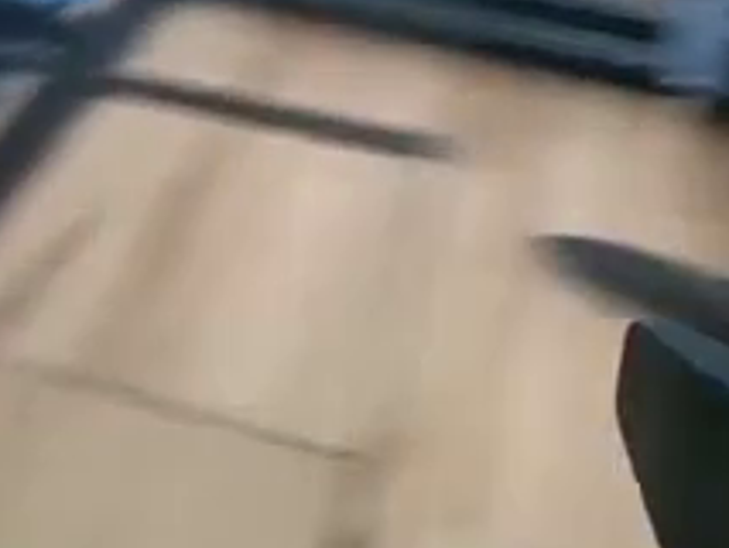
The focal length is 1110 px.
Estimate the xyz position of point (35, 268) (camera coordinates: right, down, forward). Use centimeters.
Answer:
(-15.1, -0.2, 49.5)

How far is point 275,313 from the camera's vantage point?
494mm

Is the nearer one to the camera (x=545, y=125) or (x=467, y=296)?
(x=467, y=296)

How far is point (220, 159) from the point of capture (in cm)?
56.6

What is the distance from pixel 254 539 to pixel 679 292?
0.248 meters

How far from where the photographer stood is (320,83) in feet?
2.049

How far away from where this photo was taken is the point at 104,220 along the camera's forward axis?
523mm

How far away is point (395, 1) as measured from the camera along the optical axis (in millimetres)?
674

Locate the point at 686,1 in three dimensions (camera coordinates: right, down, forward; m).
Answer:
(0.193, -0.166, 0.693)

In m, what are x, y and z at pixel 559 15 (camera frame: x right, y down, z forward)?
(0.116, -0.157, 0.682)

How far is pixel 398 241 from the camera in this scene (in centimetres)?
53.8

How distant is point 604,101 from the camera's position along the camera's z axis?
0.642 m

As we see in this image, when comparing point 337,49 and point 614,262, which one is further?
point 337,49

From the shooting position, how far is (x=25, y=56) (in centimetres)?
59.5

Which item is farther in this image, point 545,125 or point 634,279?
point 545,125

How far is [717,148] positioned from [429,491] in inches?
11.32

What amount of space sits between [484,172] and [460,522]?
0.697 feet

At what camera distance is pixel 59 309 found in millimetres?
479

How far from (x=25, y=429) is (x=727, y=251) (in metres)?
0.347

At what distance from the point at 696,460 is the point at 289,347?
0.386m
